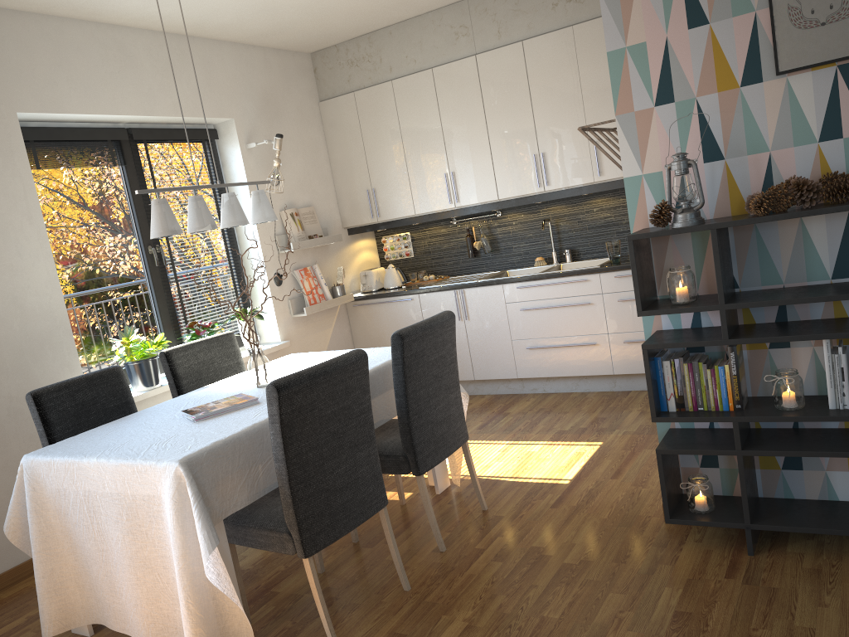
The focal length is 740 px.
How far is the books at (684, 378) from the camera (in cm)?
274.8
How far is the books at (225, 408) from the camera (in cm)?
304.7
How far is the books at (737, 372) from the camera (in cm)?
265.1
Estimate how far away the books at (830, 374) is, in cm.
250.0
